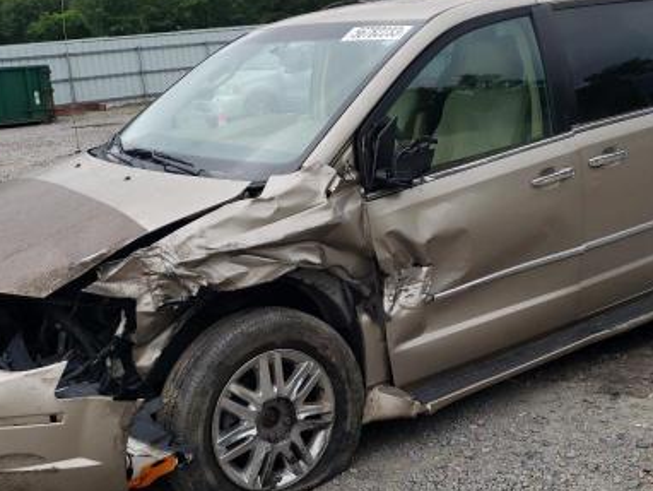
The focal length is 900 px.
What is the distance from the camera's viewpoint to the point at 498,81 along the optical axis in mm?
4025

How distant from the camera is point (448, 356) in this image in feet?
12.5

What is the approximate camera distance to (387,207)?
3577 mm

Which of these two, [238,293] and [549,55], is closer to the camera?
[238,293]

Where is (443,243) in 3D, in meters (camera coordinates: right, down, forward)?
(0.48, -0.01, 3.71)

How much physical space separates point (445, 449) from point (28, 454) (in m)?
1.70

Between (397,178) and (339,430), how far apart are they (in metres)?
1.01

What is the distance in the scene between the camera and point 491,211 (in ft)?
12.6

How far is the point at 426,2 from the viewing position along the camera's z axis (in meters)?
4.25

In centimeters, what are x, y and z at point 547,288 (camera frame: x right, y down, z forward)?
(101, 20, 410)

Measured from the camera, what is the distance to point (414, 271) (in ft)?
12.1

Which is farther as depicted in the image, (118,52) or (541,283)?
(118,52)

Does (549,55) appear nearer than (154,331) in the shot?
No

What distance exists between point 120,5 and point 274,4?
52.3ft

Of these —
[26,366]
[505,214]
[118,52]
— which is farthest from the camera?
[118,52]

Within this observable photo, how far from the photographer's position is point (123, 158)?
13.6 feet

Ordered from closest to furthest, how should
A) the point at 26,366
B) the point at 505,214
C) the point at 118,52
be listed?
the point at 26,366 < the point at 505,214 < the point at 118,52

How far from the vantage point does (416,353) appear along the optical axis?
3723 millimetres

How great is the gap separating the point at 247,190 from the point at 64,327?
2.70 ft

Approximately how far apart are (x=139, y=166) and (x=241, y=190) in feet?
2.38

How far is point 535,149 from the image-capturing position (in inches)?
158

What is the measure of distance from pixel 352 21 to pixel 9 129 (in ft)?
66.9

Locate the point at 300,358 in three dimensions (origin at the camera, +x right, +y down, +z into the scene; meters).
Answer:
(-0.10, 0.42, 3.41)
